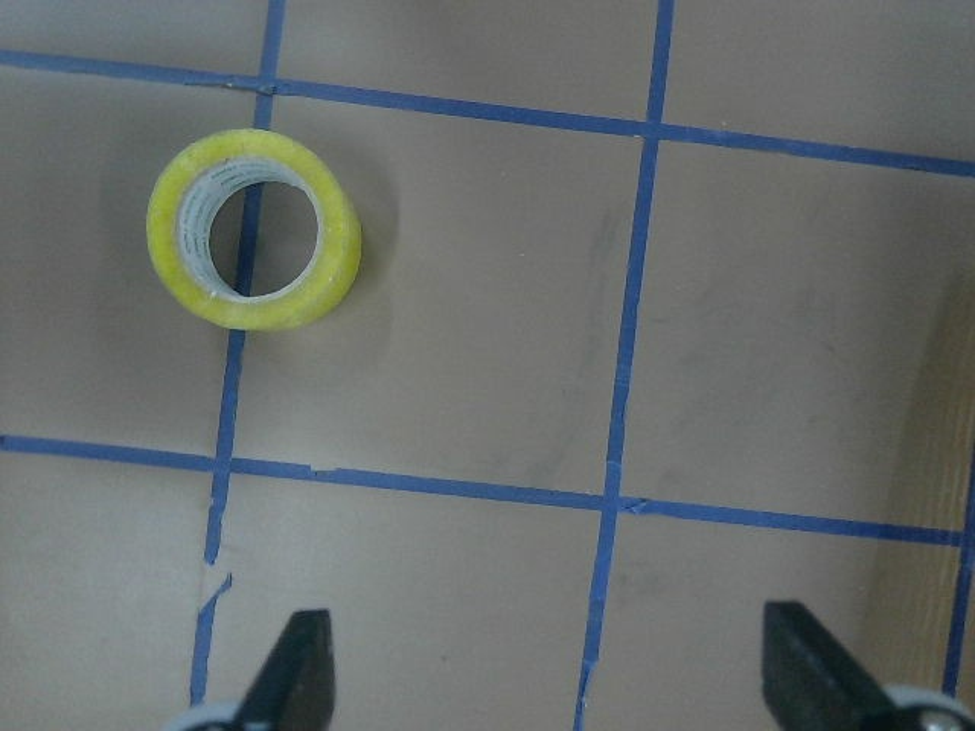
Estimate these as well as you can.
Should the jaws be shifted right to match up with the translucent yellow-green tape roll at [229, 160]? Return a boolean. False
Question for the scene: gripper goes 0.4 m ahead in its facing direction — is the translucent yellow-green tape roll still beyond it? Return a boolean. False
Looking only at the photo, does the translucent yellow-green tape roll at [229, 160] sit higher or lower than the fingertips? Higher
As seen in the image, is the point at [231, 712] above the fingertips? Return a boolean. False
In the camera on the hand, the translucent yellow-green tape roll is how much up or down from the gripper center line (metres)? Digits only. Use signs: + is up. 0.147
